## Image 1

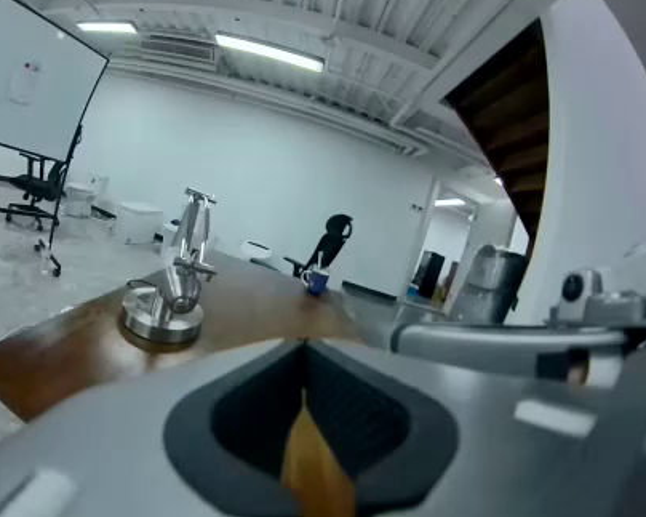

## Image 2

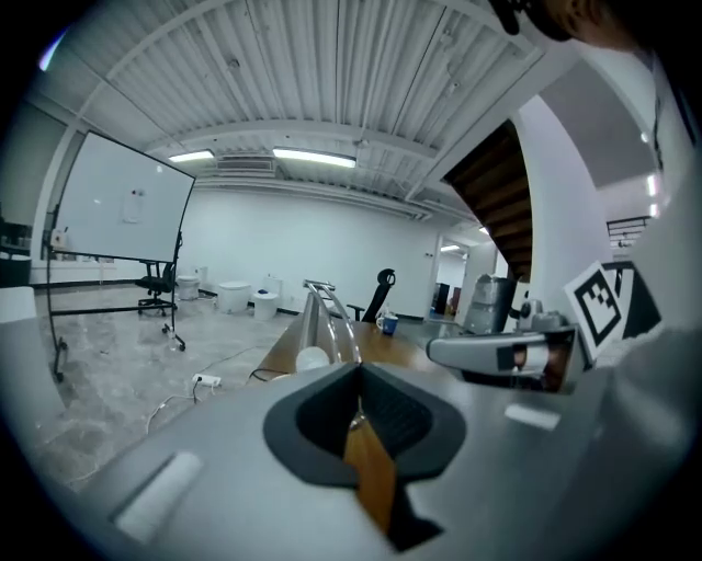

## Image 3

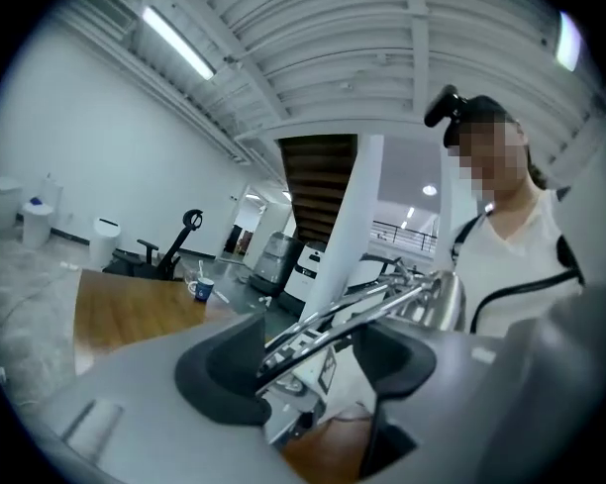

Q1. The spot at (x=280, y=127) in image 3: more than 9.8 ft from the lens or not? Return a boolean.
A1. False

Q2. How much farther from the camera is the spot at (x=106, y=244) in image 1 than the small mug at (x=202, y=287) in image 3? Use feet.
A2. 5.2

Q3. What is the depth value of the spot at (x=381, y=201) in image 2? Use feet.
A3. 9.2

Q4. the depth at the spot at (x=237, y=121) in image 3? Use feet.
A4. 6.5

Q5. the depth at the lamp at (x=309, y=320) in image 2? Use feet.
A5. 0.9

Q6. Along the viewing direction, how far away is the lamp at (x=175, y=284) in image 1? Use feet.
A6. 1.2

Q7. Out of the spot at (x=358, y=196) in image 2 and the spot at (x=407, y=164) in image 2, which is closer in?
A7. spot at (x=407, y=164) in image 2

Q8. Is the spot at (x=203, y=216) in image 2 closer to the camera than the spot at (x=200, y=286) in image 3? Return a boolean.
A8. False

